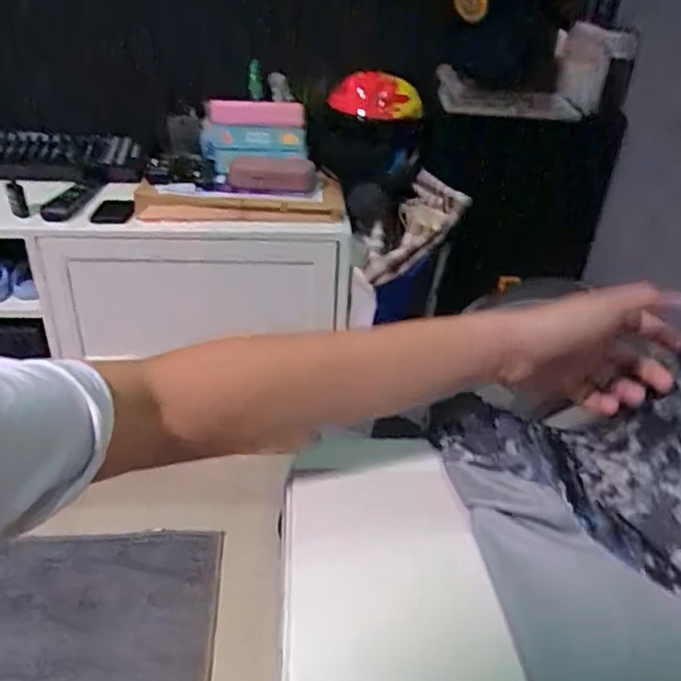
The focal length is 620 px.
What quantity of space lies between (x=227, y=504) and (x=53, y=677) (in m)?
0.452

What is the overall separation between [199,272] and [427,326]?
0.810 metres

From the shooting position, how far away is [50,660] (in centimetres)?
109.1

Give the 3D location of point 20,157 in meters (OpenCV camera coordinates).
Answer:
(-0.657, -0.377, 1.284)

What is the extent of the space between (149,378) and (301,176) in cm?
92.2

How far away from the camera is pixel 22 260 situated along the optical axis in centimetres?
115.8

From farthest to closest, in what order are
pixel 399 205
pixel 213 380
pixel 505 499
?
pixel 399 205 > pixel 505 499 > pixel 213 380

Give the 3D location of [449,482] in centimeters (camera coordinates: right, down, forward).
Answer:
(8.1, 10.6, 46.4)

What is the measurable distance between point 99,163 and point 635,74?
1.076 metres

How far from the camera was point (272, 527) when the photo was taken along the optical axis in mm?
1349

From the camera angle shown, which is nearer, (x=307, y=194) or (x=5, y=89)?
(x=307, y=194)

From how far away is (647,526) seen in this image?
43.8cm

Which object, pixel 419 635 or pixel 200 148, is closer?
pixel 419 635

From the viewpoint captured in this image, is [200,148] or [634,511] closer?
[634,511]

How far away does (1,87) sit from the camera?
142.4 cm

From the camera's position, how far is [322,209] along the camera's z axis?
3.800 ft

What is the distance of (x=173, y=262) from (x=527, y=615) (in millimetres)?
924

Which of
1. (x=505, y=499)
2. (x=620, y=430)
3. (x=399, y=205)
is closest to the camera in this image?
(x=505, y=499)

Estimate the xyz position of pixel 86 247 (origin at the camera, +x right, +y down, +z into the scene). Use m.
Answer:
(-0.458, -0.168, 1.127)

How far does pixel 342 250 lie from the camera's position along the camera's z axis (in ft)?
3.816

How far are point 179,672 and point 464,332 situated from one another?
92.9 cm

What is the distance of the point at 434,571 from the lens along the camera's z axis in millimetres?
423

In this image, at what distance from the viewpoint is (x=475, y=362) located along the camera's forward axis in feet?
1.483
